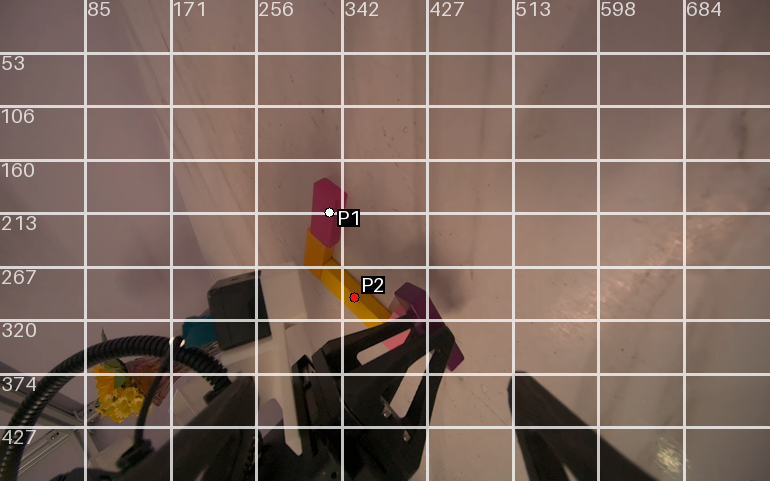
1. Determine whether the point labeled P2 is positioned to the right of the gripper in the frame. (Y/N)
N
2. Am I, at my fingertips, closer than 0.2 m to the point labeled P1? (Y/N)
Y
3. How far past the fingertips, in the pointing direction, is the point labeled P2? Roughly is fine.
Approx. 0.17 m.
